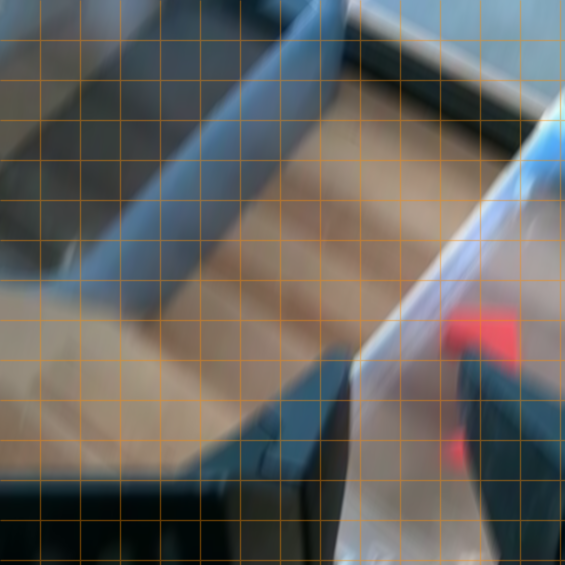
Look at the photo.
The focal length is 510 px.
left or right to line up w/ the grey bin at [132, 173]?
Left.
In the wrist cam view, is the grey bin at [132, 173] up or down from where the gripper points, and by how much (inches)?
Up by 0.7 in.
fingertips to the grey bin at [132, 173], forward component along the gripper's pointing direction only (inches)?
6.9 in.
